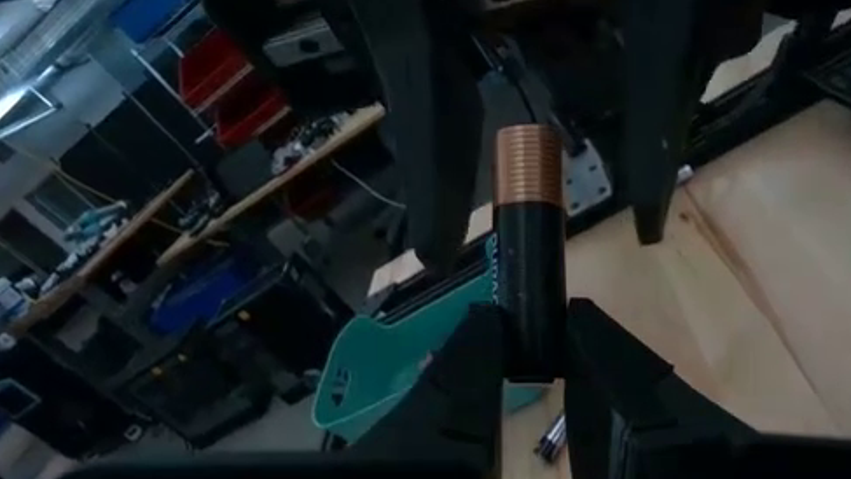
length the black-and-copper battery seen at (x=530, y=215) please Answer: 5.0 centimeters.
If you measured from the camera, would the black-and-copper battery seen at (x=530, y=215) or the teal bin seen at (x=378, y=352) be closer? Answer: The black-and-copper battery.
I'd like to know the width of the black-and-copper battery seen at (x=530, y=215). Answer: 1.2 centimeters.
